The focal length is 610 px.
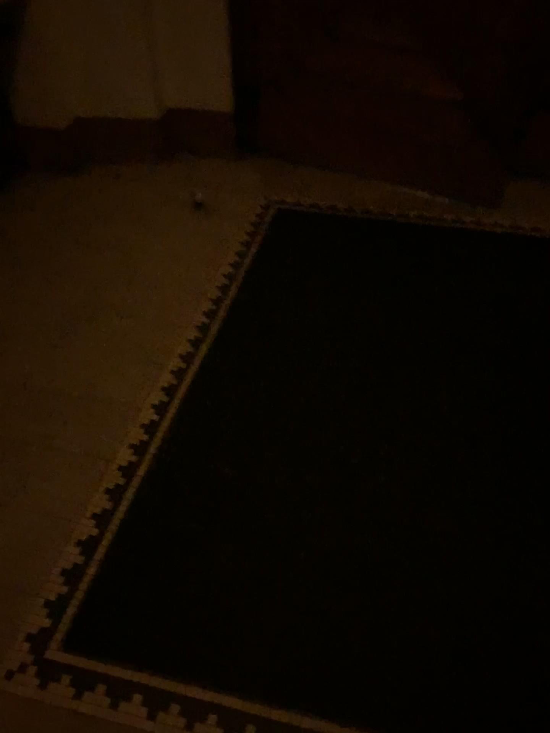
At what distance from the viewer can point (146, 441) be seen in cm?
173

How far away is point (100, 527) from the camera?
5.00 feet

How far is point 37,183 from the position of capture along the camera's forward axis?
2869 mm

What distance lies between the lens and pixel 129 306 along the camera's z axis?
2.18 m

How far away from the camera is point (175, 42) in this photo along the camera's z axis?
2807mm

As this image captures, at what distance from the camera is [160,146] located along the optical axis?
3027mm

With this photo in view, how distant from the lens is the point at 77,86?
282 centimetres

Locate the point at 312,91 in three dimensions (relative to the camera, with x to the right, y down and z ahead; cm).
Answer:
(18, -122, 277)

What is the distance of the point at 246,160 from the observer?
303 cm

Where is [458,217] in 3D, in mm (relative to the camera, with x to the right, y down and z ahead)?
(799, -611, 2619)

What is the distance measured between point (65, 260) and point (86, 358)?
61 cm

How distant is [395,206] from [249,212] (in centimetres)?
65

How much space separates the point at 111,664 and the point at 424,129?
2.33m

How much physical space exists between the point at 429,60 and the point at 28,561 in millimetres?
2284

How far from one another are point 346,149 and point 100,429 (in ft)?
5.96

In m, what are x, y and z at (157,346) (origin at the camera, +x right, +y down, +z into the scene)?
(-0.39, -0.04, 2.02)

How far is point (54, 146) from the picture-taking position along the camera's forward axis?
2.92 metres
